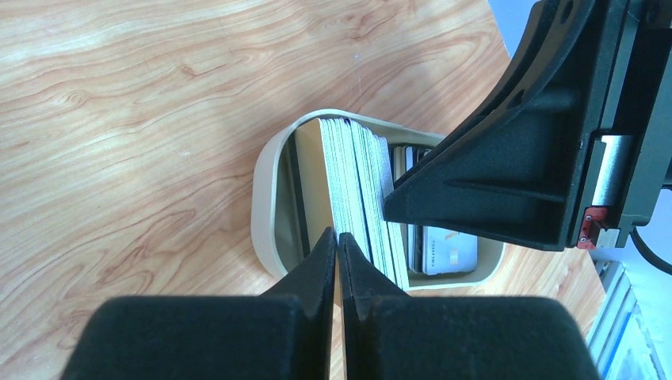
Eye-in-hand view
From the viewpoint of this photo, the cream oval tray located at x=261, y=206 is 179 mm away.
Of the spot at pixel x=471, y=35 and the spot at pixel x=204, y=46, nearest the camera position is the spot at pixel x=204, y=46.
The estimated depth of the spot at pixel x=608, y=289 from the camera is 448 mm.
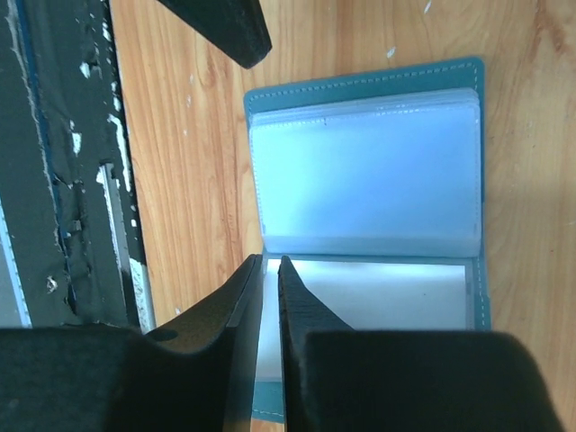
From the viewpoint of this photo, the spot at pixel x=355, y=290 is 169 mm away.
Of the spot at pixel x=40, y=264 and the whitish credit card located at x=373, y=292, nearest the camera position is the whitish credit card located at x=373, y=292.
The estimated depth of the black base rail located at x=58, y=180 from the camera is 247 mm.
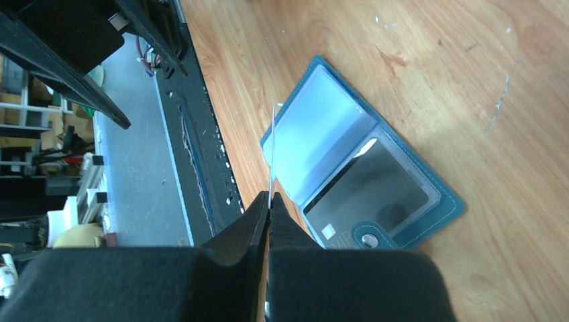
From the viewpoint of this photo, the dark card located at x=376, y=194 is 190 mm away.
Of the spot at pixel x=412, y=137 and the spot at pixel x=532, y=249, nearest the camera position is the spot at pixel x=532, y=249.
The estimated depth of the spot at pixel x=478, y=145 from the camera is 159 mm.
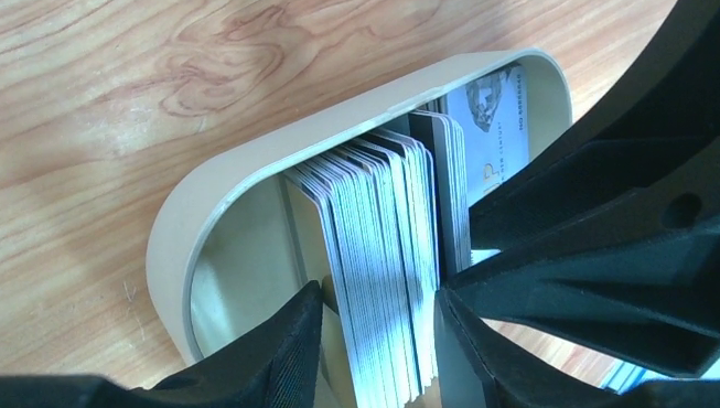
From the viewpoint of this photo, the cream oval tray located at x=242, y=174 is 126 mm away.
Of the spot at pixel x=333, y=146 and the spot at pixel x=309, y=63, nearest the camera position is the spot at pixel x=333, y=146.
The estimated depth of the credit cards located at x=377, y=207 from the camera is 137 mm.
